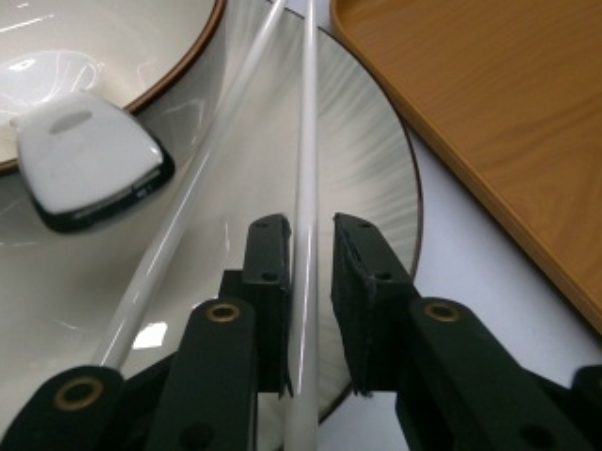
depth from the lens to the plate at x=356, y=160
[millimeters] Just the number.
144
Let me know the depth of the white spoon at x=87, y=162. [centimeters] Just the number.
4.9
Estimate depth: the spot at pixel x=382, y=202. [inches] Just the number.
5.2
